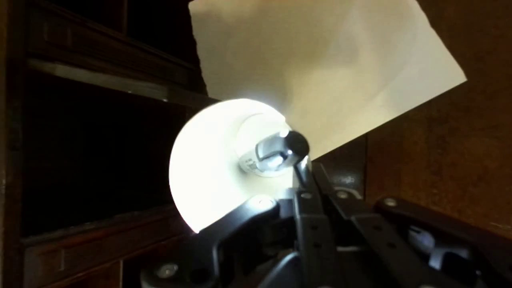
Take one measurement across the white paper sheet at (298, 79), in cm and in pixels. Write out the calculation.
Real span ≈ 32.6 cm
Opposite edges: (204, 79), (465, 79)
Apparent span = 465 − 204 = 261 px
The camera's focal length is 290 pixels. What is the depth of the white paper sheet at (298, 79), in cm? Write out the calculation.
Depth = focal length × real span / apparent span = 290 × 32.6 / 261 = 36.2 cm
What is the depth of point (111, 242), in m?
0.31
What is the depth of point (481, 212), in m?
0.30
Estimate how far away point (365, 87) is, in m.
0.35
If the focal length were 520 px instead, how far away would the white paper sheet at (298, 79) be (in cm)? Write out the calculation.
Depth = focal length × real span / apparent span = 520 × 32.6 / 261 = 65.0 cm
